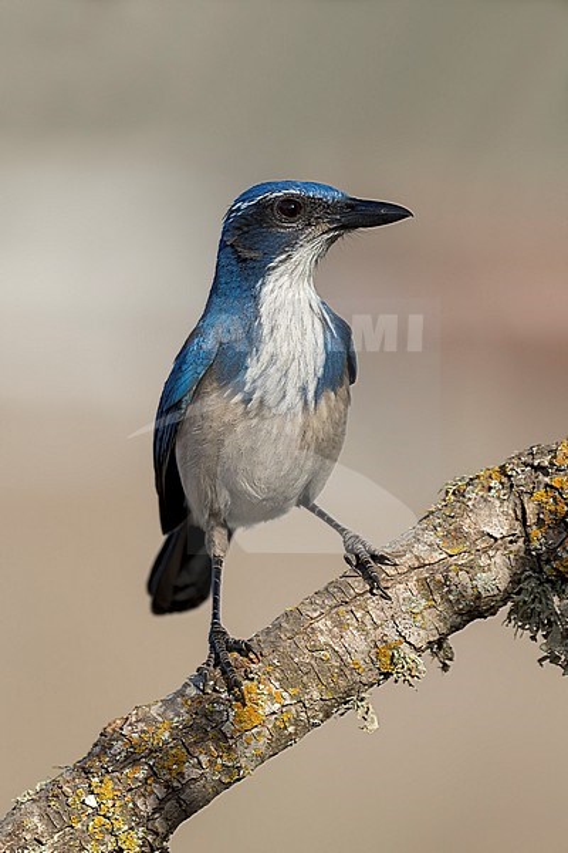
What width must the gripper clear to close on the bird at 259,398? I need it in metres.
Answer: 0.056 m
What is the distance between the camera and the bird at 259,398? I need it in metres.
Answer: 0.554 m
